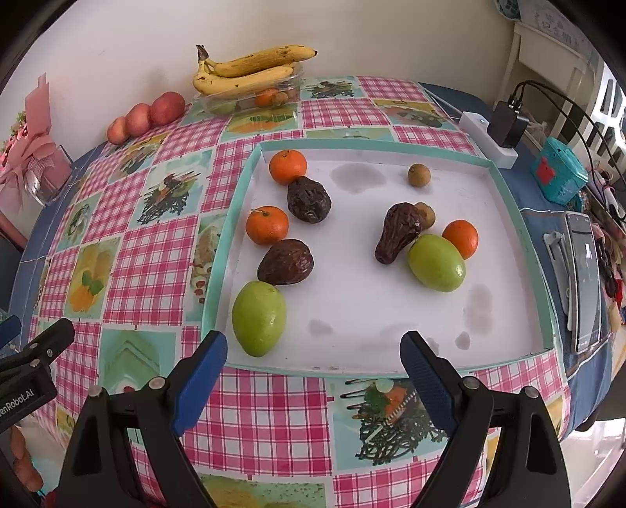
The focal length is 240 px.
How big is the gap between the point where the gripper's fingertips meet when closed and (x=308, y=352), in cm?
5.1

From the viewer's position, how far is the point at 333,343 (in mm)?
174

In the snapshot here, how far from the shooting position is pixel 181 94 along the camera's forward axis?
39.0 cm

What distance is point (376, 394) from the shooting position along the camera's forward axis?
0.155 m

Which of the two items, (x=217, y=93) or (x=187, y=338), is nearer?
(x=187, y=338)

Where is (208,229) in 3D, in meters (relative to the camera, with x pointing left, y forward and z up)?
(0.108, 0.233, 0.040)

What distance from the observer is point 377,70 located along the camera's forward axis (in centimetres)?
37.7

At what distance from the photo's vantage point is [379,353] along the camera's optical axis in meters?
0.167

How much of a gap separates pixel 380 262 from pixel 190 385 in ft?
0.545

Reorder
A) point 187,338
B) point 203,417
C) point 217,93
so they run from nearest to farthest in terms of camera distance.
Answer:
point 203,417 → point 187,338 → point 217,93

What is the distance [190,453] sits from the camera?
13.5 cm

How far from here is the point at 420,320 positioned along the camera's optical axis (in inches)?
6.89

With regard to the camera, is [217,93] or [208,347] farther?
[217,93]

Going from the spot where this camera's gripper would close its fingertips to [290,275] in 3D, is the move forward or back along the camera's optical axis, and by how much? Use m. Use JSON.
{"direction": "forward", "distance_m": 0.049}

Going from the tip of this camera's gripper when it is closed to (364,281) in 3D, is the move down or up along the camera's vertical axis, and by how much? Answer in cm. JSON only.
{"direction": "up", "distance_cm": 2.6}

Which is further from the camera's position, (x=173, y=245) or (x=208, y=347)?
(x=173, y=245)

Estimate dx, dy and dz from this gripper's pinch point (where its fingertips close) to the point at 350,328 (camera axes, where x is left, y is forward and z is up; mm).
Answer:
(-28, 48, -9)

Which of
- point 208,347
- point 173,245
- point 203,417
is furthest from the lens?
point 173,245

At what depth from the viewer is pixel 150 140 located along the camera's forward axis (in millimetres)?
349

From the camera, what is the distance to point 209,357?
89 millimetres

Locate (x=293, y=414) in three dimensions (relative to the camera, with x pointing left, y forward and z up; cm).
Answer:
(1.3, 15.3, -10.7)

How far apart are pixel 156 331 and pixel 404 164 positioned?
32.3 cm

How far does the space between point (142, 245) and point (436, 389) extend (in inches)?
12.00

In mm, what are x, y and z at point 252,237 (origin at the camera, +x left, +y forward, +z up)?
(50, 198, 26)

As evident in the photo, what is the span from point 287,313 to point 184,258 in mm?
126

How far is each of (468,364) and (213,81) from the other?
49.7cm

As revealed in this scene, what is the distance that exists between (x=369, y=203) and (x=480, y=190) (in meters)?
0.155
